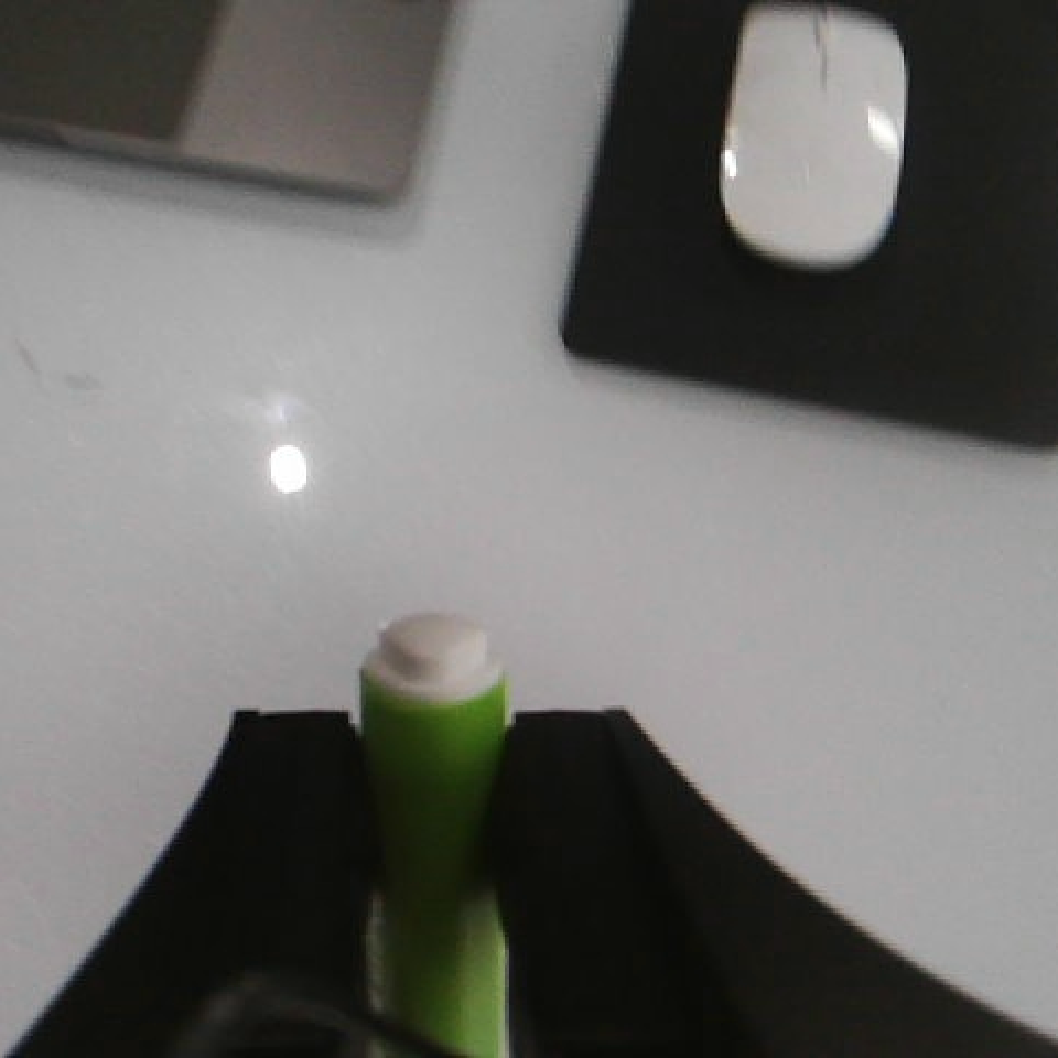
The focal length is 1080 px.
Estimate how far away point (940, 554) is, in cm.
32.5
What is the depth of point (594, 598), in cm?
32.0
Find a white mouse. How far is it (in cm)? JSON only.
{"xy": [814, 126], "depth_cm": 36.2}
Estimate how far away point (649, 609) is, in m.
0.318
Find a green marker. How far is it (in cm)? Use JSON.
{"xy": [433, 682], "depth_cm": 10.4}
